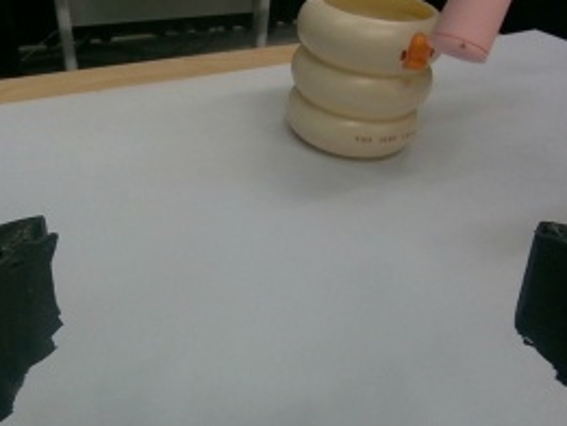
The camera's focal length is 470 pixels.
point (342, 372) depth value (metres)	0.214
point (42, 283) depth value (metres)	0.074
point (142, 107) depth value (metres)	0.385
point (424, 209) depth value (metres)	0.320
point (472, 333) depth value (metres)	0.243
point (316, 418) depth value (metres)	0.195
